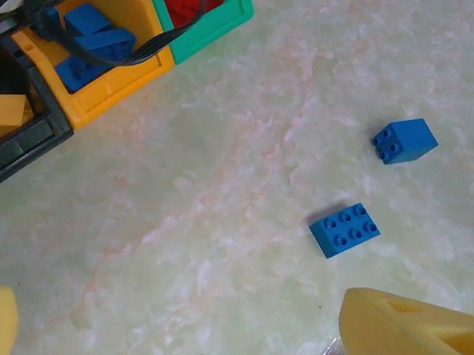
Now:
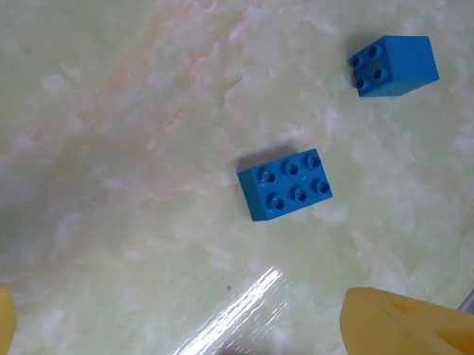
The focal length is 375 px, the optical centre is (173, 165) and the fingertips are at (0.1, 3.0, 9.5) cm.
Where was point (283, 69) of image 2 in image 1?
[325, 154]
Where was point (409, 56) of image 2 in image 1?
[412, 133]
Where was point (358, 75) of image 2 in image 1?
[380, 150]
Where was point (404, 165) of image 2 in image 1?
[432, 208]
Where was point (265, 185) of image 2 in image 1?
[330, 229]
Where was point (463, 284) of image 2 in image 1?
out of view
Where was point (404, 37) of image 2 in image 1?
[405, 121]
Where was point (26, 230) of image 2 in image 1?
[179, 276]
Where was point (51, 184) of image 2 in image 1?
[190, 245]
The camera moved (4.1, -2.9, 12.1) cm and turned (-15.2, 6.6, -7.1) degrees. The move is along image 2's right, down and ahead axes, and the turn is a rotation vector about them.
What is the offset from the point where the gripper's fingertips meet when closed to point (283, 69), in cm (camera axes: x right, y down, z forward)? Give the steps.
In image 1: (325, 154)
Lens distortion: small
With the camera's turn undone = (325, 154) rotated by (15.2, -6.6, 7.1) degrees = (288, 71)
Shift in x = 288 - 283 = 5 px, too small to triangulate
Depth by eye ~ 25.7 cm
Right of the camera = (x - centre x) * depth / focal length = (283 - 173) * 25.7 / 375 = 7.5 cm
Down from the camera = (y - centre y) * depth / focal length = (69 - 165) * 25.7 / 375 = -6.6 cm
From the fingertips = (right, down, depth) - fingertips = (7.5, -6.6, 25.7) - (0.1, 3.0, 9.5) = (7.4, -9.6, 16.2) cm
Would closing now pinch that exact spot? no
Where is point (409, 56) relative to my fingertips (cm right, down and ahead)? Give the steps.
In image 1: (412, 133)
Lens distortion: small
With the camera's turn undone = (412, 133) rotated by (15.2, -6.6, 7.1) degrees = (373, 61)
Shift in x = 373 - 409 = -36 px
Pixels from centre = 373 - 173 = 200 px
Depth = (focal length * move right - pixels from centre * move ahead) / shift = (375 * 4.1 - 200 * 12.1) / (-36) = (1537.5 - 2420) / (-36) = -882.5 / (-36) = 24.5 cm
Right of the camera ~ 15.7 cm
Down from the camera ~ -7.2 cm
From the fingertips = (right, down, depth) - fingertips = (15.7, -7.2, 24.5) - (0.1, 3.0, 9.5) = (15.6, -10.2, 15.0) cm
Would closing now pinch that exact spot? no
